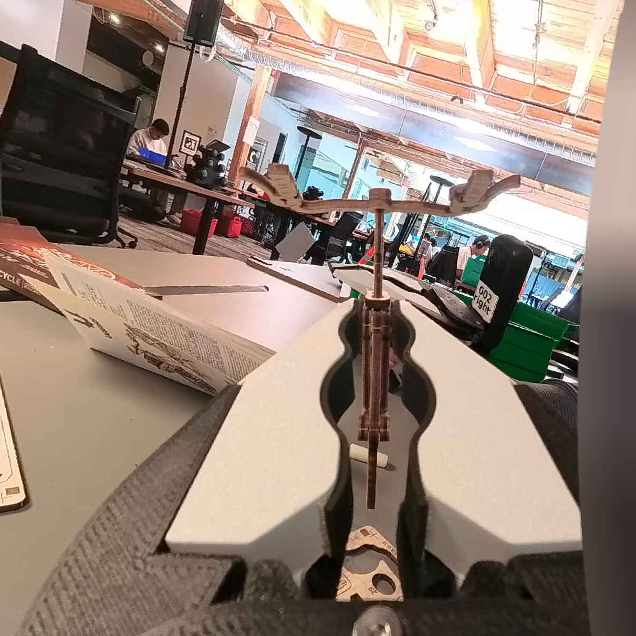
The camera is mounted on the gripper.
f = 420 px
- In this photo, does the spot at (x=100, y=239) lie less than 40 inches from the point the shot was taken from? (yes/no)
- no
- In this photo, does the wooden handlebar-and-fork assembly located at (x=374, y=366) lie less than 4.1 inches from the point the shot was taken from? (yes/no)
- no
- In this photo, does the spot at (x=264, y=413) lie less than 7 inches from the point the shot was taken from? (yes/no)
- yes
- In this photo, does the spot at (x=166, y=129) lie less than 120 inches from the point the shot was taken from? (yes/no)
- no
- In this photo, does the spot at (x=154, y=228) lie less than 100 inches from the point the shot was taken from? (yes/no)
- no
